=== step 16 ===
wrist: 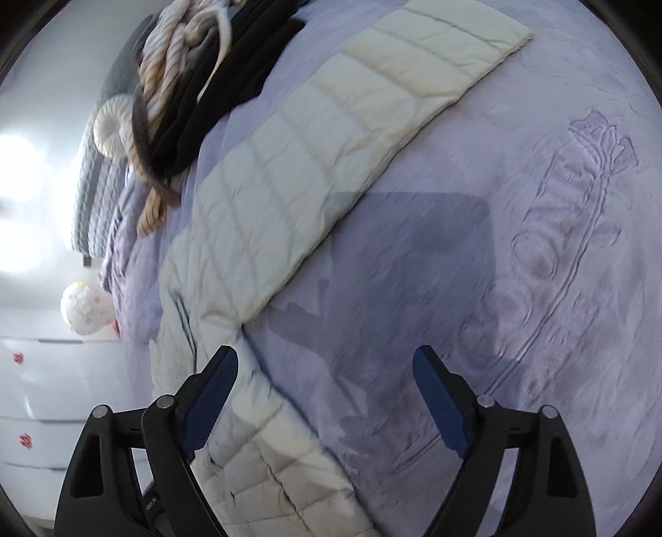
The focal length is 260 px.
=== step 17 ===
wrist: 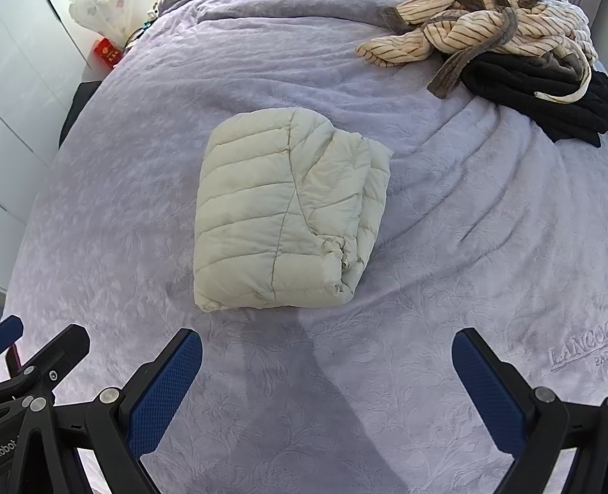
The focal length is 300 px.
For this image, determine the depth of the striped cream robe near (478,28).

From the viewpoint of this photo, the striped cream robe near (478,28) is 39.0 centimetres away.

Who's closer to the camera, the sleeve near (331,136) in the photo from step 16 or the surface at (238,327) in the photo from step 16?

Of the two, the sleeve near (331,136) in the photo from step 16 and the surface at (238,327) in the photo from step 16, the one nearest the camera is the sleeve near (331,136) in the photo from step 16.

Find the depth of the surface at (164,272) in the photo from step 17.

From where the picture was taken, the surface at (164,272) in the photo from step 17 is about 45.4 centimetres away.

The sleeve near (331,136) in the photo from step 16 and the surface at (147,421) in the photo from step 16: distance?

The Euclidean distance from the sleeve near (331,136) in the photo from step 16 to the surface at (147,421) in the photo from step 16 measures 18.2 centimetres.

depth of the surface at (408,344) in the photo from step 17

The picture puts the surface at (408,344) in the photo from step 17 at a depth of 35.0 centimetres.

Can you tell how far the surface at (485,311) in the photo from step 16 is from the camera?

The surface at (485,311) in the photo from step 16 has a depth from the camera of 11.4 centimetres.

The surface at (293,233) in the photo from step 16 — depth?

The z-distance from the camera to the surface at (293,233) in the photo from step 16 is 17.4 centimetres.

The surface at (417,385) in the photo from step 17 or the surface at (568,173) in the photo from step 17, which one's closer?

Looking at the surface at (568,173) in the photo from step 17 and the surface at (417,385) in the photo from step 17, what sits nearer the lens is the surface at (417,385) in the photo from step 17.

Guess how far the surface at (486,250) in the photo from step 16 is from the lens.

The distance between the camera and the surface at (486,250) in the photo from step 16 comes out to 11.6 centimetres.

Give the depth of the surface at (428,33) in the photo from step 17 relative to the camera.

The surface at (428,33) in the photo from step 17 lies at roughly 47.8 centimetres from the camera.

